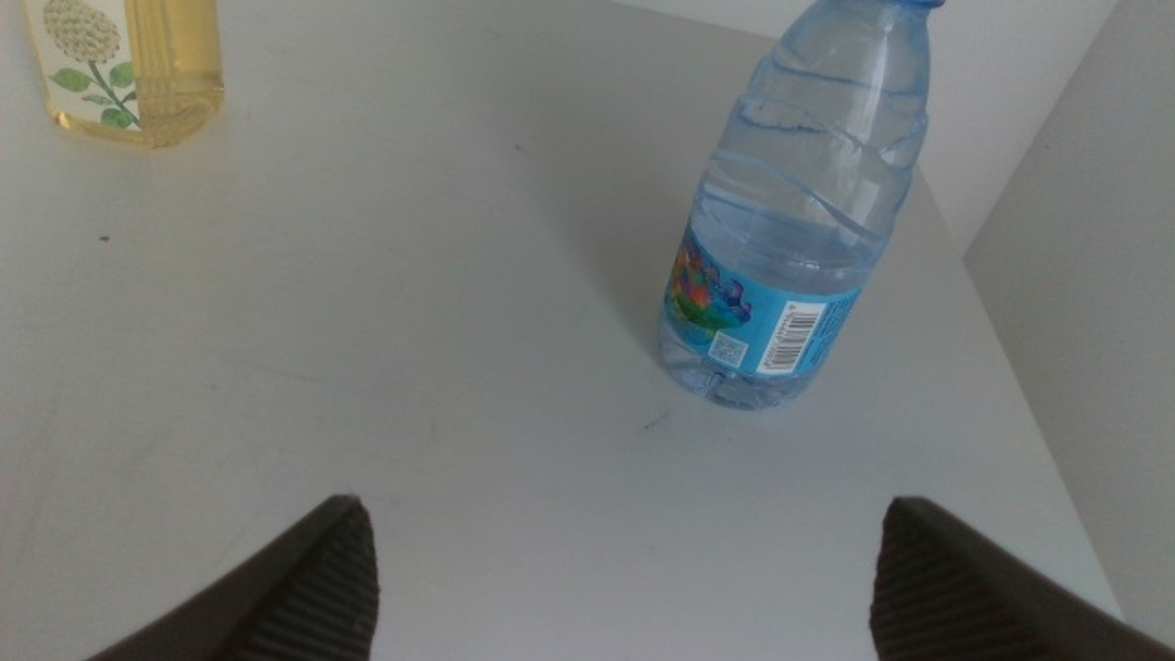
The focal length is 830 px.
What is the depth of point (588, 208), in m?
0.39
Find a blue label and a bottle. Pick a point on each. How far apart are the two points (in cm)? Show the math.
Blue label: pixel (764, 329), depth ≈ 27.4 cm
Bottle: pixel (810, 168), depth ≈ 24.9 cm
Offset across the image ≈ 4.9 cm
Depth offset = 27.4 - 24.9 = 2.5 cm
Total distance = √(offset across the image² + depth offset²) = √(4.9² + 2.5²) = 5.5 cm
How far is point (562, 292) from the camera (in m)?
0.34
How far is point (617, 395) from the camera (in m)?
0.30
